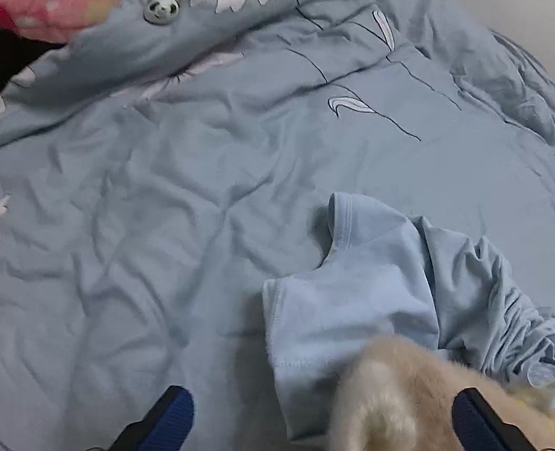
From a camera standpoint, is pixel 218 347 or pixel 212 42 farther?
pixel 212 42

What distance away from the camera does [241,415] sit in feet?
0.60

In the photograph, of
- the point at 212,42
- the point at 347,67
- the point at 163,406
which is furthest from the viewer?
the point at 347,67

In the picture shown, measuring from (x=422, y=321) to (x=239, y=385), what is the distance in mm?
126

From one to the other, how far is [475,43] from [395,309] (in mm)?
591

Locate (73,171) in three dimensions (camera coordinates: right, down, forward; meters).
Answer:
(-0.181, -0.057, 0.242)

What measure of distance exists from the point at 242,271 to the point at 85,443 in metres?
0.17

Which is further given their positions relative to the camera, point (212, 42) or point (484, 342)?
point (212, 42)

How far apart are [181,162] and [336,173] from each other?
0.14 m

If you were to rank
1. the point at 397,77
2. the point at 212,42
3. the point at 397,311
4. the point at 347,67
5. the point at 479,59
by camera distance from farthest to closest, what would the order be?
the point at 479,59
the point at 397,77
the point at 347,67
the point at 212,42
the point at 397,311

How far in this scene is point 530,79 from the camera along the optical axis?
555mm

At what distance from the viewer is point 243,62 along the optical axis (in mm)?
287

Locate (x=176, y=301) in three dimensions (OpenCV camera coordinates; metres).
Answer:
(-0.066, 0.046, 0.197)

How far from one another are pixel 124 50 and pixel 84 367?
0.26m

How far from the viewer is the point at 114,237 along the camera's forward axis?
207 mm

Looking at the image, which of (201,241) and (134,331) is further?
(201,241)

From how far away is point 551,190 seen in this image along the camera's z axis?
413 millimetres

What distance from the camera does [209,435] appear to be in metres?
0.17

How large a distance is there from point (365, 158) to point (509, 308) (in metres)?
0.19

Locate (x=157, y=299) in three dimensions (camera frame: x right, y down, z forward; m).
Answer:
(-0.077, 0.043, 0.191)

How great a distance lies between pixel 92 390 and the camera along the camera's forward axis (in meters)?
0.16

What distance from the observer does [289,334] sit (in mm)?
157

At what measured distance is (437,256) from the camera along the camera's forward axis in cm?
20.0
